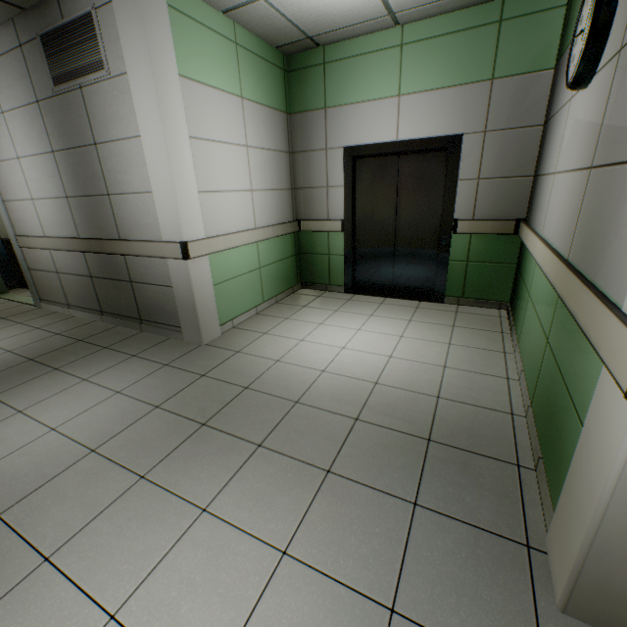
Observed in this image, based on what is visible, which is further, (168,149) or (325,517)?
(168,149)

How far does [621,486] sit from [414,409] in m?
1.42

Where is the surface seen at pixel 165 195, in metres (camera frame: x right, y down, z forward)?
(-1.42, -1.13, 3.01)

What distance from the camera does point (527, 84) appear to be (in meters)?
3.31

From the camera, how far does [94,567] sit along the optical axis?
1432mm

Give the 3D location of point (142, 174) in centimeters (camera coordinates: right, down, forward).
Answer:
(-168, -136, 308)

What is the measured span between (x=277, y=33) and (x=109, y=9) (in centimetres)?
181

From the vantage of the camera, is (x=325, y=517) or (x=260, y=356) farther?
(x=260, y=356)

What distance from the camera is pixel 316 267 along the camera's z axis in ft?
17.0

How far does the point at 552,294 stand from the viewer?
204 cm

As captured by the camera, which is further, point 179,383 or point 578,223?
point 179,383

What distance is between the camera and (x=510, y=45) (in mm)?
3262

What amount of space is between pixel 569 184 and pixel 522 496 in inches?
74.6

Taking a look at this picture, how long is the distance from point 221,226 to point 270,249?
40.1 inches

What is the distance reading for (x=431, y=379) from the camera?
2709mm

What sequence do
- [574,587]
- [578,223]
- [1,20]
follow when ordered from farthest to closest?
[1,20] > [578,223] > [574,587]

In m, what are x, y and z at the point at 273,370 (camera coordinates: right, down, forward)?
(-0.37, 0.54, 2.96)

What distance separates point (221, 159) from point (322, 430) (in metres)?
3.02

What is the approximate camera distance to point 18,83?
345 centimetres

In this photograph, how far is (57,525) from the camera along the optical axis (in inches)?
64.0

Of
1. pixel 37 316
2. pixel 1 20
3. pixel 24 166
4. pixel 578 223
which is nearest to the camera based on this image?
pixel 578 223

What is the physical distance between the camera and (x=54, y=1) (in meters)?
2.84

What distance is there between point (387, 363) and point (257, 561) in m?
1.94
